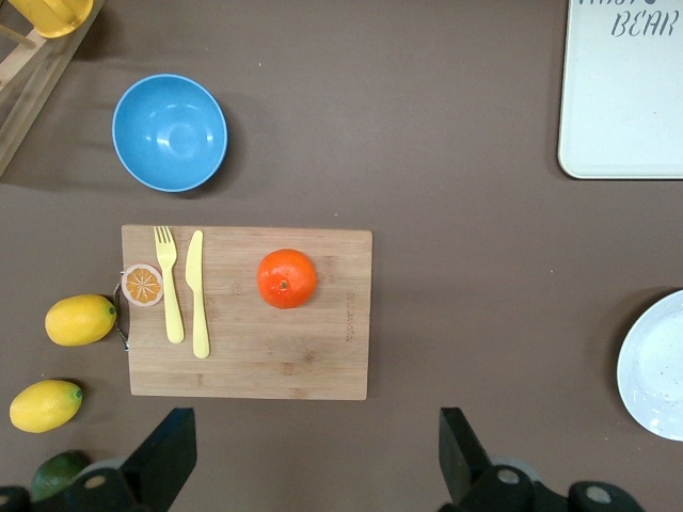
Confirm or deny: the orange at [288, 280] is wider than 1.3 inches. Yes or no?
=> yes
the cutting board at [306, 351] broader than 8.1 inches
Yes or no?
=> yes
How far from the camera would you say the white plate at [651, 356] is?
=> 23.0 inches
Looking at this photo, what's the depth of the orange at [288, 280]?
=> 19.6 inches
